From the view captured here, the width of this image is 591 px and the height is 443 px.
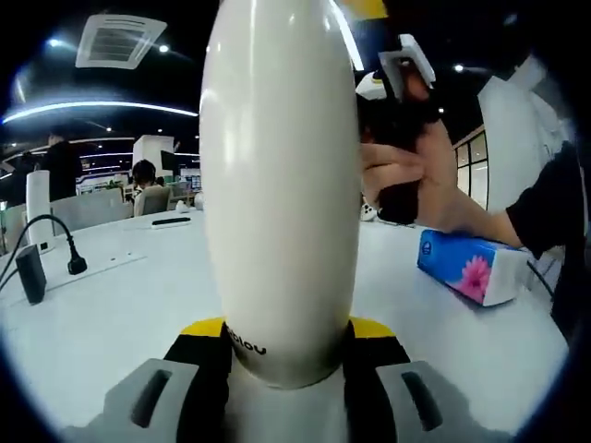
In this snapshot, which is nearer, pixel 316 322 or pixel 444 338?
pixel 316 322

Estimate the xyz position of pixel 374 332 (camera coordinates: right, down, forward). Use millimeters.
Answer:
(38, 51, 80)

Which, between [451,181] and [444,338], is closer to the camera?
[444,338]

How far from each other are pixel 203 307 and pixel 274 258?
118mm

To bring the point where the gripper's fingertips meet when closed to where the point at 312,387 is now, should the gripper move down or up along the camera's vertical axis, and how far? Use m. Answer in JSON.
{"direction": "down", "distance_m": 0.028}

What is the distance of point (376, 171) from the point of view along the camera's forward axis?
12.4 cm

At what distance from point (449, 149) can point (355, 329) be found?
14.7 centimetres

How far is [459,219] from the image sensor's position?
129mm

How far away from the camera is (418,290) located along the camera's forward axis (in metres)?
0.16

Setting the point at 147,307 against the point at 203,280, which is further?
the point at 203,280

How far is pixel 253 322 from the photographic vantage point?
66 millimetres

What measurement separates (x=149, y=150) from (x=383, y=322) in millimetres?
5504

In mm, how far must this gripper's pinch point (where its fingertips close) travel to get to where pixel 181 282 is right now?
127

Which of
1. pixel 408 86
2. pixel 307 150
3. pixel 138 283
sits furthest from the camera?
pixel 138 283

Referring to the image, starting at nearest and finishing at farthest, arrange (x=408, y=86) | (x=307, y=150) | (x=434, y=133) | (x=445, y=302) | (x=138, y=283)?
(x=307, y=150), (x=408, y=86), (x=434, y=133), (x=445, y=302), (x=138, y=283)

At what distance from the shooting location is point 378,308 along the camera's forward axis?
13.7 cm

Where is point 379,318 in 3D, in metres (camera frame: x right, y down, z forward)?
(0.062, 0.067, 0.124)

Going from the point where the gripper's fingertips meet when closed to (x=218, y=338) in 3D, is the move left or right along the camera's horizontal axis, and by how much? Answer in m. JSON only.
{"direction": "left", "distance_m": 0.034}

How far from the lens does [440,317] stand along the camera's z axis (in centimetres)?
11.0

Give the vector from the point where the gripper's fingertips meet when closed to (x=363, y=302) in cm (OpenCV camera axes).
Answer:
(5.9, 1.2, 2.5)

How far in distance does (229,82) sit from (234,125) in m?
0.02

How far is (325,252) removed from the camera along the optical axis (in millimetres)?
61

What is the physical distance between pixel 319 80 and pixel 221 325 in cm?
11.3

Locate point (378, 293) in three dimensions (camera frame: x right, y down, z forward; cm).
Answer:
(7.4, 6.0, 16.0)

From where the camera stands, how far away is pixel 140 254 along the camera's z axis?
9.51 inches

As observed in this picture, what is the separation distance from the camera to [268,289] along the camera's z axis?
61mm

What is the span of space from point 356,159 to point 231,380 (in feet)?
0.38
